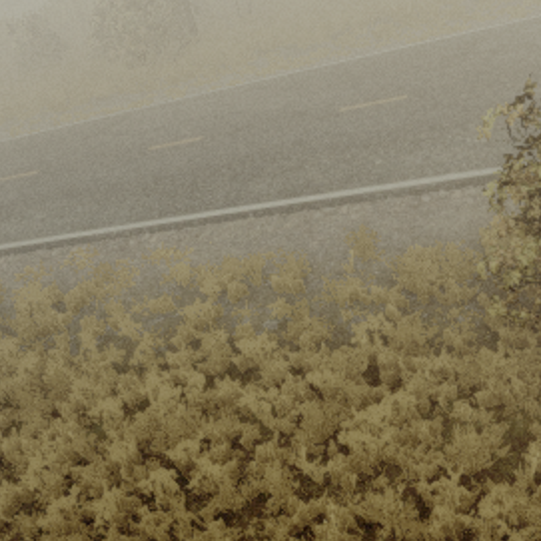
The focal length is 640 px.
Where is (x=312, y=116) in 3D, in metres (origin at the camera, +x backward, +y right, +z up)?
(-15.69, 0.90, 3.70)

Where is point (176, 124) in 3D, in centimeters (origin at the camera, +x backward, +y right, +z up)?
(-1762, -269, 408)

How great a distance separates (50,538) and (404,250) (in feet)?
23.2

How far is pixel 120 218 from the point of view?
46.5 feet

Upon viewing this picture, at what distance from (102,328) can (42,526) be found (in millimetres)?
3758

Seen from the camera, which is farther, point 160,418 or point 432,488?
point 160,418

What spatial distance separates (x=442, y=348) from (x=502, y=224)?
1.83m

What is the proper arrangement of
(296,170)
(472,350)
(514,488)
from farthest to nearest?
(296,170) > (472,350) > (514,488)

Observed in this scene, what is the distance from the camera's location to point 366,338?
9405 mm

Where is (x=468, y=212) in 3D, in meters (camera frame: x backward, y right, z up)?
(-11.63, 3.27, 1.00)

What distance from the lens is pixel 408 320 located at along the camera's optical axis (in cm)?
961

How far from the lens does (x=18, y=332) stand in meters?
11.5

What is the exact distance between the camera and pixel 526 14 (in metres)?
18.0

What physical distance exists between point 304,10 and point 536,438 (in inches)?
782

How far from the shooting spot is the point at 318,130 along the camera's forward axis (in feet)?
49.3

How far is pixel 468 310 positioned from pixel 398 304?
0.96 meters

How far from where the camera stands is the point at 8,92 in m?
25.8

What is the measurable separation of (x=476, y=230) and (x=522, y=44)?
7.09 metres

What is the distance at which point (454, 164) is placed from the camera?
12627 mm

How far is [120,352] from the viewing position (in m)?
10.4

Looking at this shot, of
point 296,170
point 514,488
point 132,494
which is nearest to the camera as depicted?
point 514,488

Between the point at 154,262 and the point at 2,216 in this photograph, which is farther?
the point at 2,216

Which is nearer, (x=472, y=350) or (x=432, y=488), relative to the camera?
(x=432, y=488)
